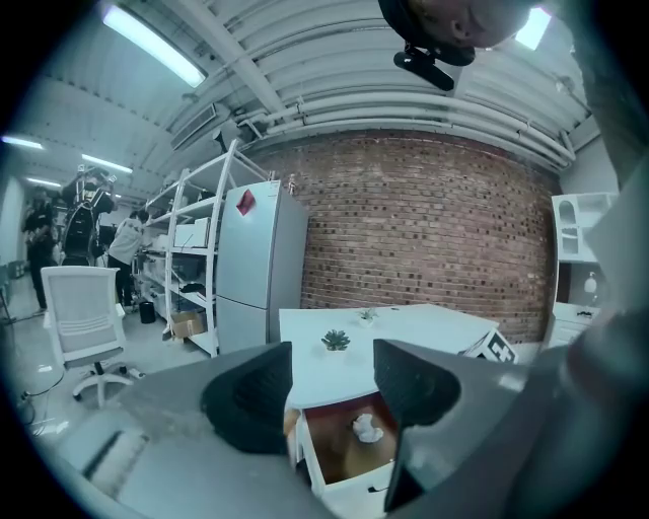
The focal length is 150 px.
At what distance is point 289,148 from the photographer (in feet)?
5.07

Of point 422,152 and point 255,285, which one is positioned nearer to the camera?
point 255,285

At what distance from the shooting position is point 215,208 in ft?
3.20

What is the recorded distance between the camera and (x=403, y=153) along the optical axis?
3.904 feet

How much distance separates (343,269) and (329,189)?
30.79 inches

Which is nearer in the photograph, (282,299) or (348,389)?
(348,389)

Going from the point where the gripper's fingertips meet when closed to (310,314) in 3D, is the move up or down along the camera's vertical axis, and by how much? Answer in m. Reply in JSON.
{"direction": "down", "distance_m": 0.214}

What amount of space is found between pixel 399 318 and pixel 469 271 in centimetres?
88.9

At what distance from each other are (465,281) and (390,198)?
97.3 centimetres

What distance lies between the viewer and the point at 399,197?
3.966ft

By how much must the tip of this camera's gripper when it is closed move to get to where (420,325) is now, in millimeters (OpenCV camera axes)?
(448, 262, 541)

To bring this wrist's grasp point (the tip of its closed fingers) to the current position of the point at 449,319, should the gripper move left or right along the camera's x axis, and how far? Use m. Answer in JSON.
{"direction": "right", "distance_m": 0.706}

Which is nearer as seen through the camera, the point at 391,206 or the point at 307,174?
the point at 391,206

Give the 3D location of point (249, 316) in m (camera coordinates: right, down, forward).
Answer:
(-0.506, 0.361, 0.906)

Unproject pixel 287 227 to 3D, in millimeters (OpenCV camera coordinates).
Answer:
(-281, -242, 1043)

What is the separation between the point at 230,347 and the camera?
3.142ft

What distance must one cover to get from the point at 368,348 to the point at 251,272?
79.5 cm

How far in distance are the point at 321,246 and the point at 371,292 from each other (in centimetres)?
60.3

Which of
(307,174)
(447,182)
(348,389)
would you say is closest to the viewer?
(348,389)

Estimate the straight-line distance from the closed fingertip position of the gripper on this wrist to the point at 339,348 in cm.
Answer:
28.8

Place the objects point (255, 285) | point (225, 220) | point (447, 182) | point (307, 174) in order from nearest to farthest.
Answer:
point (255, 285) → point (225, 220) → point (447, 182) → point (307, 174)

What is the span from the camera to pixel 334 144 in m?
1.39

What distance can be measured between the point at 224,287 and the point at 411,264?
4.793 ft

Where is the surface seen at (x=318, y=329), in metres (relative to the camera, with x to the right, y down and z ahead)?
(-0.033, 0.269, 0.570)

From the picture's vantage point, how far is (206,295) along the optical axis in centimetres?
97.9

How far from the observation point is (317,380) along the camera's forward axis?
29.1 cm

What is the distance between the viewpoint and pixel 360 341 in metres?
0.50
